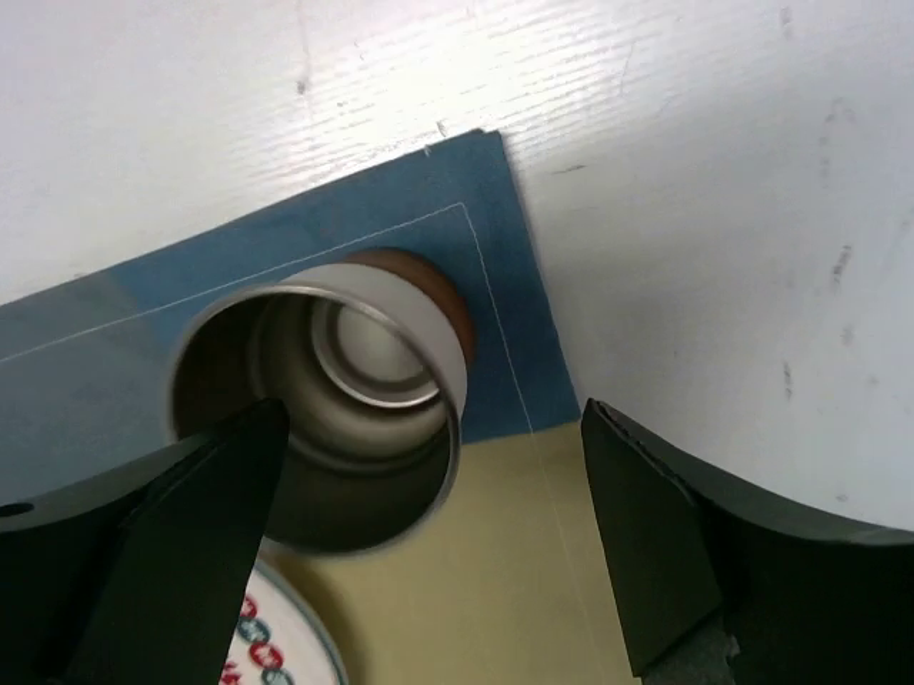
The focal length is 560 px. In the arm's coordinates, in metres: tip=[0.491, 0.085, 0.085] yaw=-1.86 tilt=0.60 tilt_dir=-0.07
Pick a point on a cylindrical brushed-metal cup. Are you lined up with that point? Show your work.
Cylindrical brushed-metal cup: pixel (357, 428)
Going straight down, the gripper lands at: (457, 365)
Offset right in the picture ≈ -0.037 m
Offset up in the picture ≈ -0.029 m
Picture right, in the arm's axes = (cos(yaw), sin(yaw)) = (cos(-1.86), sin(-1.86)) = (-0.285, -0.958)
Picture up, in the arm's axes = (-sin(yaw), cos(yaw)) = (0.958, -0.285)
Move = offset right * picture right + offset up * picture up = -0.037 * (-0.285, -0.958) + (-0.029) * (0.958, -0.285) = (-0.017, 0.044) m
New position = tip + move = (0.491, 0.085) + (-0.017, 0.044) = (0.474, 0.129) m
Distance to move = sqrt((-0.017)^2 + 0.044^2) = 0.047 m
Lined up (within 0.02 m)? 0.047 >= 0.02, so no
